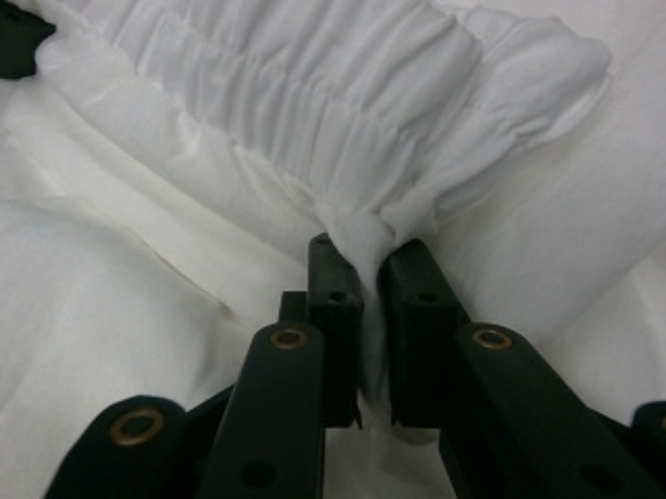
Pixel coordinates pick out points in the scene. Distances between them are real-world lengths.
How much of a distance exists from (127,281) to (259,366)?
8.0 cm

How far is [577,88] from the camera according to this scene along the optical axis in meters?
0.107

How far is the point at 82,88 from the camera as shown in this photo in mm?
158

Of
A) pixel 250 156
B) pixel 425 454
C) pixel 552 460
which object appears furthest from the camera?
pixel 250 156

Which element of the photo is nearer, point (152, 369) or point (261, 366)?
point (261, 366)

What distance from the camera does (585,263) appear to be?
0.116 metres

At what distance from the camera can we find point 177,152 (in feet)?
0.459

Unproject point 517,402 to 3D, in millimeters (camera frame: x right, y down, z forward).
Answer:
(24, 20, 59)

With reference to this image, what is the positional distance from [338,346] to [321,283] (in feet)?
0.040

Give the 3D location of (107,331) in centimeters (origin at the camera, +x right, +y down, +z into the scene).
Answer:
(-6.0, 2.2, 11.7)

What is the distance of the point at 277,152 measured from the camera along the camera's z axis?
5.01 inches

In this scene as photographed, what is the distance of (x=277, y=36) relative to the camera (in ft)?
0.386

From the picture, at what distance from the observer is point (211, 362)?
0.114 meters

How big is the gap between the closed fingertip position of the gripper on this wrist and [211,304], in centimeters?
4.4

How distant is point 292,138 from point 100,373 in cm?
7.8

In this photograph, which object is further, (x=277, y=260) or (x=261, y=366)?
(x=277, y=260)

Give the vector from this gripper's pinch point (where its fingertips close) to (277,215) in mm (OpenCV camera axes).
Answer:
(-20, -16, 13)

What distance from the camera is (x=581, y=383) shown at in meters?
0.119

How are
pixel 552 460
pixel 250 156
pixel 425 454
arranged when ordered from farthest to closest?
pixel 250 156
pixel 425 454
pixel 552 460

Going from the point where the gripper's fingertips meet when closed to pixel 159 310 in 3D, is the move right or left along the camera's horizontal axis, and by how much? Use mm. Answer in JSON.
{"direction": "left", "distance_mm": 52}

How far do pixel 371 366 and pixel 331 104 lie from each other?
65 mm

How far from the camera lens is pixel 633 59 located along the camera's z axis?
0.133 metres

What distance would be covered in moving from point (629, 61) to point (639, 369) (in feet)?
0.284

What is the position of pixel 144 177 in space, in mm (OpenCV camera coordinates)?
(-63, -24, 148)

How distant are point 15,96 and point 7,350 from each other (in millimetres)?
104

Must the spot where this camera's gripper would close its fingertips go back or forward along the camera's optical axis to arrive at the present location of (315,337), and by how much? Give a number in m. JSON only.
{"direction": "back", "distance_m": 0.042}

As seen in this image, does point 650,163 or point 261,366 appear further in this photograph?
point 650,163
